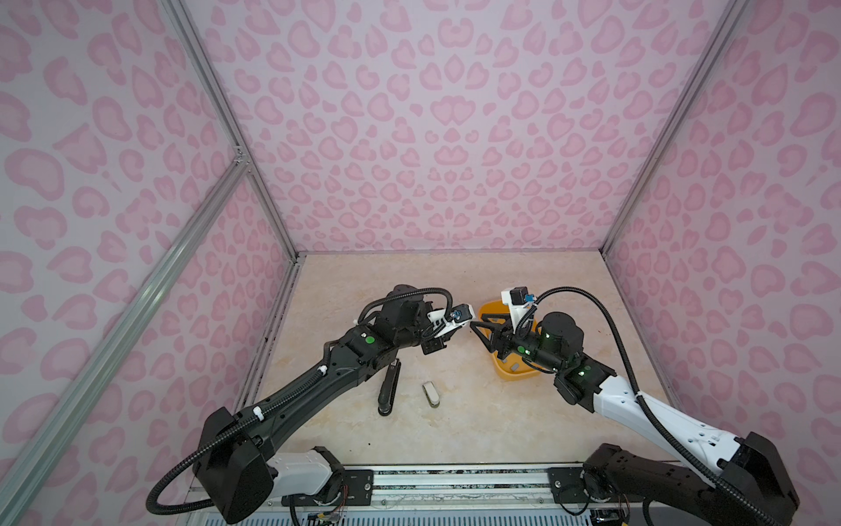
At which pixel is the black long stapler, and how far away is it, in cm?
(389, 385), 86.8 cm
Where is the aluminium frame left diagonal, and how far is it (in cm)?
(241, 165), 91.5 cm
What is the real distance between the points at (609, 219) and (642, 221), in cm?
11.4
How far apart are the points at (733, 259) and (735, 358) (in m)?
0.23
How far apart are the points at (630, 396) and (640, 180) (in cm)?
77.8
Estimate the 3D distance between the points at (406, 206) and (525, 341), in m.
0.66
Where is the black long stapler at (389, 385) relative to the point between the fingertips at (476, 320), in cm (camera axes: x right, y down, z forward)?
-21.5, 18.7, 11.7
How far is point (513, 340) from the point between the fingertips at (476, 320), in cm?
10.9
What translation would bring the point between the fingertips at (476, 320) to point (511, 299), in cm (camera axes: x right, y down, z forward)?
6.0, -5.3, -8.9
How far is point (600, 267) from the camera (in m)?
1.20
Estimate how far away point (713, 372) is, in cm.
82.4
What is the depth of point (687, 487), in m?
0.49
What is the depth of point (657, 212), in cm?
100.5
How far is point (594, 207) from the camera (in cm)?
112.9
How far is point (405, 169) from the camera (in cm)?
101.9
